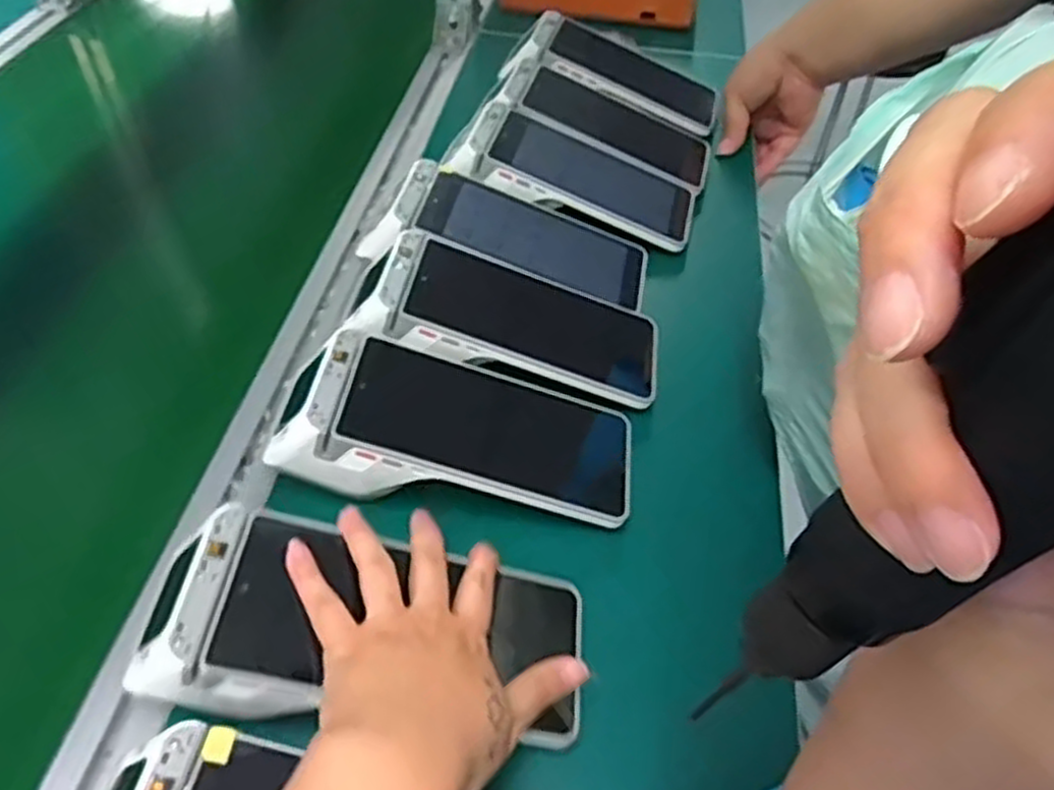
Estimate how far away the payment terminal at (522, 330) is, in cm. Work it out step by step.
Opposite edges: (380, 278), (655, 364)
True size ≈ 18.7 cm
Size in pixels = √((655 - 380)² + (364 - 278)²) = 288 px
Focal length ≈ 810 px
Distance from the camera = focal length · true size / size in pixels = 810 · 18.7 / 288 = 52.6 cm
